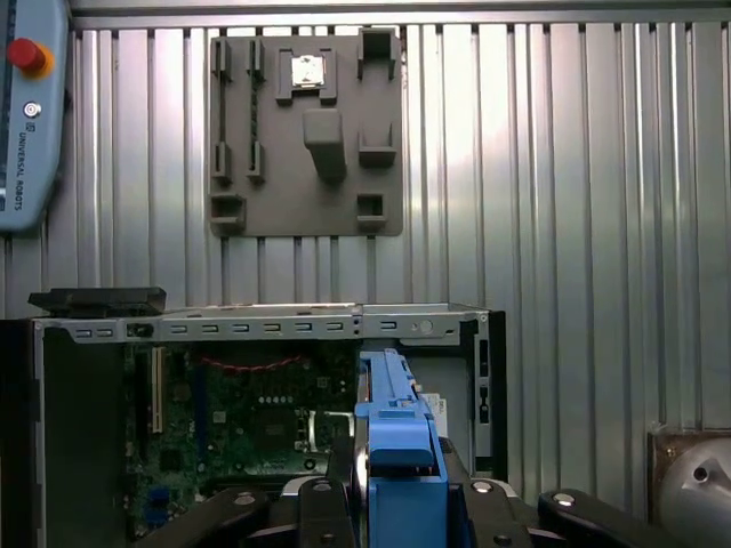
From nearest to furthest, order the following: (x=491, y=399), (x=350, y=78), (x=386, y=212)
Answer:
1. (x=491, y=399)
2. (x=386, y=212)
3. (x=350, y=78)

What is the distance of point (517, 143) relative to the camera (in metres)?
0.50

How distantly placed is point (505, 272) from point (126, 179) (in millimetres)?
428

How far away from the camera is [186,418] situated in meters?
0.47

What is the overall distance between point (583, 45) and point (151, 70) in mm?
481

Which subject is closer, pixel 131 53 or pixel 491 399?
pixel 491 399

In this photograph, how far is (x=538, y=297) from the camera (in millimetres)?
494

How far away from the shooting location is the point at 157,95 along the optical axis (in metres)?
0.49

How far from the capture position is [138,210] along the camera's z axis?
1.617ft

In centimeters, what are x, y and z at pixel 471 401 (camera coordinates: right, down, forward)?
(7.7, 8.9, 32.9)

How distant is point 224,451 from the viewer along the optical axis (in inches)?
18.49

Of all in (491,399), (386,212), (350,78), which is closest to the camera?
(491,399)

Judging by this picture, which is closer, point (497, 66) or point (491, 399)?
point (491, 399)

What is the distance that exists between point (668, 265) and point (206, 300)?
512 millimetres

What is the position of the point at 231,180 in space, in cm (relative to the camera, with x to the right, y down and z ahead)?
(-14.4, -10.6, 48.4)

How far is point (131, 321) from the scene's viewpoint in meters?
0.32

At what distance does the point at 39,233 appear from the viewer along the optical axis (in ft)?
1.60

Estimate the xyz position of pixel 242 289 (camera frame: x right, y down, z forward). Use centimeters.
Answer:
(-13.4, 1.0, 49.2)

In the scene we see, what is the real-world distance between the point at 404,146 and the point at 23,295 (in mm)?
448

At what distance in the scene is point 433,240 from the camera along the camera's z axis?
49.3cm

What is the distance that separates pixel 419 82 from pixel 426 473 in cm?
46.3

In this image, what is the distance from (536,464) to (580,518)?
44.2 cm
